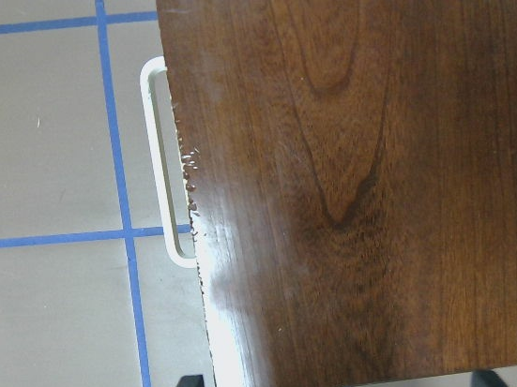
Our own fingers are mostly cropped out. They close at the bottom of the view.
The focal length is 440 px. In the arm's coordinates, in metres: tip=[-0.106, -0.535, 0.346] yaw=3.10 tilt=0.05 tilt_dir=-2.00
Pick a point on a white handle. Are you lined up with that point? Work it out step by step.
White handle: at (153, 67)
Where the gripper would land: (316, 294)
Error right in the picture ≈ -0.121 m
Error up in the picture ≈ 0.173 m
Picture right, in the arm's axes = (cos(yaw), sin(yaw)) = (cos(3.10), sin(3.10)) = (-0.999, 0.042)
Picture up, in the arm's axes = (-sin(yaw), cos(yaw)) = (-0.042, -0.999)
Move = error right · picture right + error up · picture up = -0.121 · (-0.999, 0.042) + 0.173 · (-0.042, -0.999) = (0.114, -0.178) m
New position = tip + move = (-0.106, -0.535) + (0.114, -0.178) = (0.008, -0.713) m
Distance to move = √(0.114² + (-0.178)²) = 0.211 m
Lined up (within 0.02 m)? 0.211 ≥ 0.02, so no
